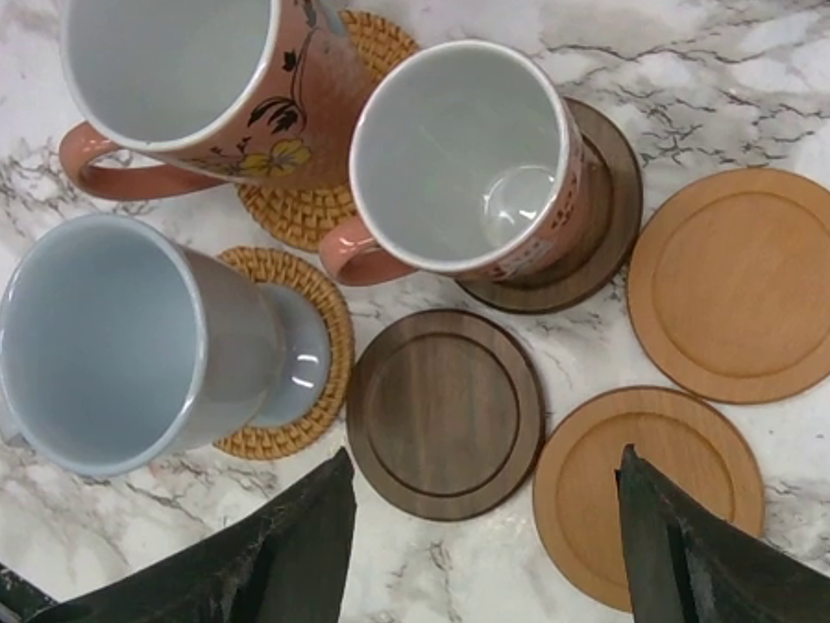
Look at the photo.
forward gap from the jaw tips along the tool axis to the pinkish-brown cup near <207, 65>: 18.9 cm.
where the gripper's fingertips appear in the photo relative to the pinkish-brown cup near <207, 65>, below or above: Below.
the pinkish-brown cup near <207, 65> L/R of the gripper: Left.
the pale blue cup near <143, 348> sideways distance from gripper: Left 14.0 cm.
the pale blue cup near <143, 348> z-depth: 28.4 cm.
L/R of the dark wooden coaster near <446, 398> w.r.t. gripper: Left.
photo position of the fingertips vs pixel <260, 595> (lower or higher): Higher.
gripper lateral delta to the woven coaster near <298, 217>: Left 9.0 cm.
